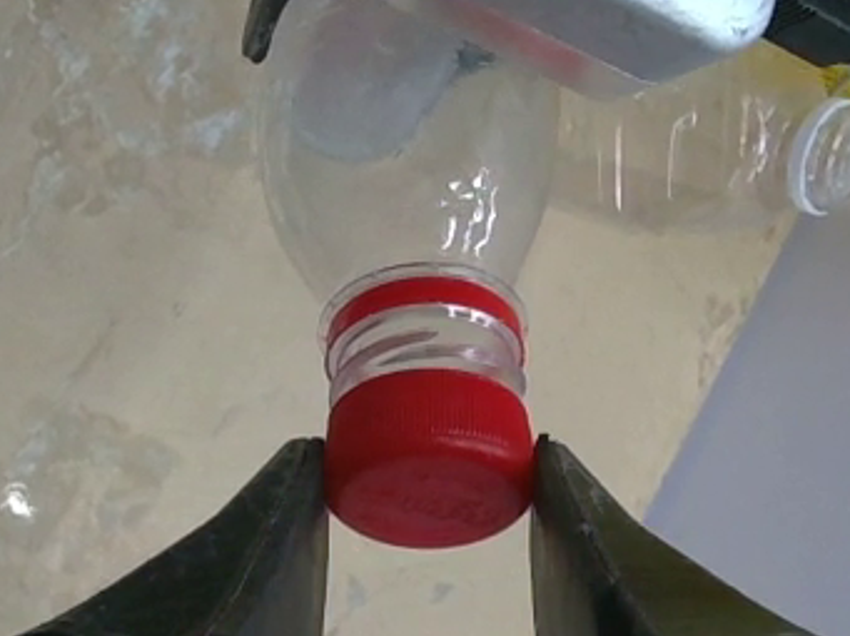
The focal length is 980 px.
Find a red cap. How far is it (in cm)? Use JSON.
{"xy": [427, 445], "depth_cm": 13.0}
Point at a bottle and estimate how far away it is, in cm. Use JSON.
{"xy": [405, 145], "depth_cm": 14.4}
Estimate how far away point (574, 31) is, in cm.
10.3
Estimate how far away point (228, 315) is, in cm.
46.9
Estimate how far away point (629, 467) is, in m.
0.720
